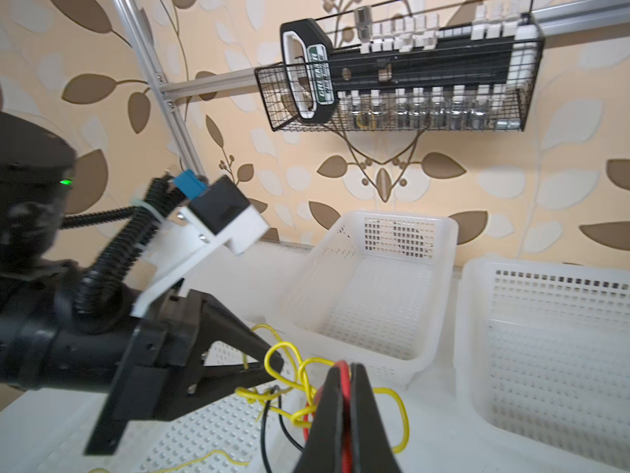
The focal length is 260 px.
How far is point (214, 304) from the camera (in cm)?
19.1
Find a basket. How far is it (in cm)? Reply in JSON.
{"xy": [361, 308], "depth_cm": 52.8}
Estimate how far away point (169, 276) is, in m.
0.16
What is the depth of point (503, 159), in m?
0.48
